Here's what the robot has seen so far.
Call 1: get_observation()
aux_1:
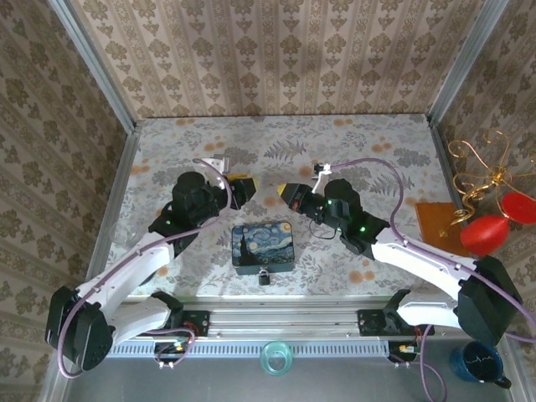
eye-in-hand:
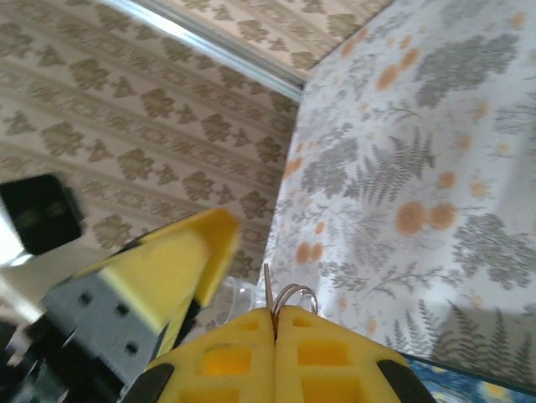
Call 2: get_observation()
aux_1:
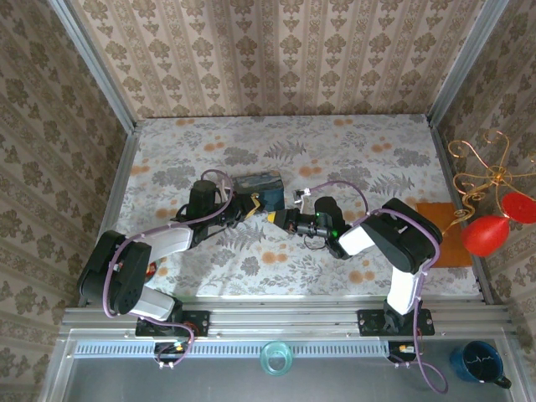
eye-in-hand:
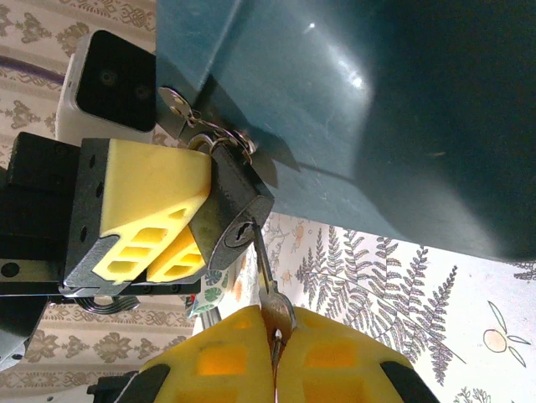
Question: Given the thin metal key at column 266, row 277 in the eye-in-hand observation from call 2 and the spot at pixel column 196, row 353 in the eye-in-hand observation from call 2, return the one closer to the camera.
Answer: the spot at pixel column 196, row 353 in the eye-in-hand observation from call 2

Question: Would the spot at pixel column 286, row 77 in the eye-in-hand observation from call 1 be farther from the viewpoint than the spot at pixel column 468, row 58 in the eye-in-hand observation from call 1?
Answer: yes

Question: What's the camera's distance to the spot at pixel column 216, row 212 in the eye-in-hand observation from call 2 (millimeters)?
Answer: 103 mm

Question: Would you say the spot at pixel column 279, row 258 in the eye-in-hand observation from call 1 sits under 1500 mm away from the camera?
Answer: yes

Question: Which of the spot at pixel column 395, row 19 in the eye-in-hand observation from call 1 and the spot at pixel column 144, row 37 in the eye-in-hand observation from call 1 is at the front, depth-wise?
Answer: the spot at pixel column 395, row 19 in the eye-in-hand observation from call 1

